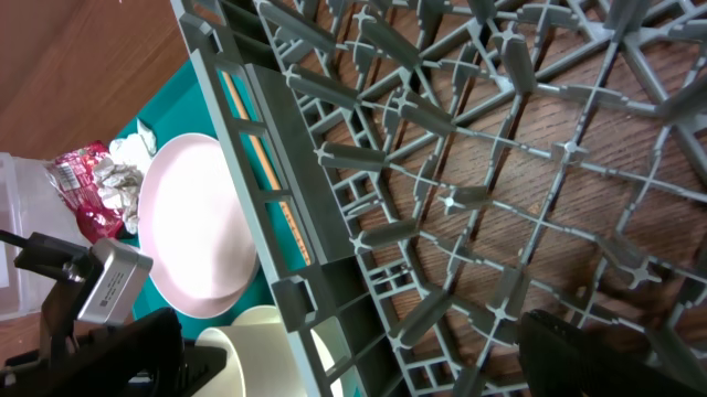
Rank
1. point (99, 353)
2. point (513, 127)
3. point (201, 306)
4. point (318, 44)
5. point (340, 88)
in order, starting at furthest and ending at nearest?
point (201, 306), point (318, 44), point (340, 88), point (513, 127), point (99, 353)

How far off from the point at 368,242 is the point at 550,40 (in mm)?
163

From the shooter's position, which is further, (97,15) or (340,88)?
(97,15)

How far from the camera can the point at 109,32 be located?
47.2 centimetres

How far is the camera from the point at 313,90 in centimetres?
22.6

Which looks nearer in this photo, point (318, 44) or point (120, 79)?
point (318, 44)

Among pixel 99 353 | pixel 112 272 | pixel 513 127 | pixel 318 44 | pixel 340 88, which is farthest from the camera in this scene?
pixel 318 44

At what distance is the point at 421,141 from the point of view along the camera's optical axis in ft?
0.813

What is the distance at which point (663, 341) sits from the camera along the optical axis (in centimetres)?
18.3

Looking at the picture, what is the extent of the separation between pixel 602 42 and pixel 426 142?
111mm

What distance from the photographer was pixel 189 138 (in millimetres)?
364

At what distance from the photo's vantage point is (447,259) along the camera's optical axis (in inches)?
9.69

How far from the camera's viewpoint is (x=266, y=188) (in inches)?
13.08

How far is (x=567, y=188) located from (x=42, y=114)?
739 mm

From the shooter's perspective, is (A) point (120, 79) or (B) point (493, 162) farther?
(A) point (120, 79)

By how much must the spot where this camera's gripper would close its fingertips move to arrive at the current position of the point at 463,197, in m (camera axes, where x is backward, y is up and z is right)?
(-0.077, 0.034, 0.054)

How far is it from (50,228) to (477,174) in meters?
0.458

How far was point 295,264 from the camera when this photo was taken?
31.8cm

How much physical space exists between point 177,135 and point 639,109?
0.407 meters

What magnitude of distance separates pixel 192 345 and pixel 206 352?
1.0 cm

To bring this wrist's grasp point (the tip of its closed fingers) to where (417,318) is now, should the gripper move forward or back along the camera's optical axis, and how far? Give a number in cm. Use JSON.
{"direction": "forward", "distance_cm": 10.1}

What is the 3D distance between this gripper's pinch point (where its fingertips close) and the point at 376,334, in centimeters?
17.6

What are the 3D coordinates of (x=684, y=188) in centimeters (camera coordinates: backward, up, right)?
(-18.2, 0.4, 17.1)

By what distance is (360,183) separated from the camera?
0.277m

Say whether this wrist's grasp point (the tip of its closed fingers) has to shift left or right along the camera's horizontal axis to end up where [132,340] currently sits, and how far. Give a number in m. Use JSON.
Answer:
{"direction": "left", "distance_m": 0.046}

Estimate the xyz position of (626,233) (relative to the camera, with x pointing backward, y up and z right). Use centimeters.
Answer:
(-19.6, -2.0, 15.3)

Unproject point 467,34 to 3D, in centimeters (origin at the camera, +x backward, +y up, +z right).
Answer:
(-23.2, 10.6, 7.6)
